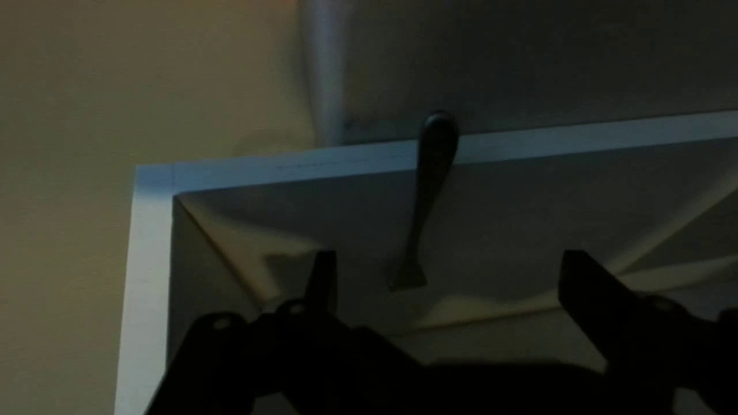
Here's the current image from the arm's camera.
Measure the utensil at (429, 178) to point (409, 71), straight line. Use cm. Leave out the unit.
4.6
How far are point (669, 147) and point (691, 204) from each other, in cm? Leave out the unit.
9.7
Estimate how far from the lens the utensil at (429, 178) is. Use cm. Leave out the unit.
16.3
Is point (567, 76) located more distant from the camera compared to point (624, 256)? (yes/no)
no
Q: distance between point (567, 76) and point (624, 256), in cm? Leave out the unit.
24.8
